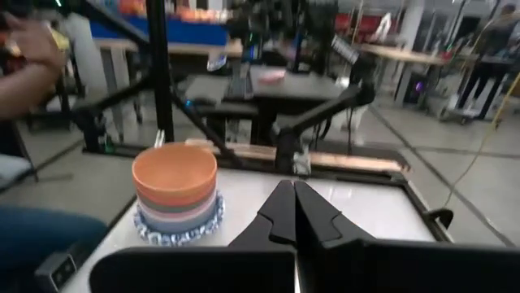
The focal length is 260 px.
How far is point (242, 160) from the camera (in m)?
0.892
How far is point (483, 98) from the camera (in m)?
4.704
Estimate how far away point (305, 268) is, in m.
0.078
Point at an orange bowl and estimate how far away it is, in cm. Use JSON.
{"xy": [174, 169], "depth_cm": 55.6}
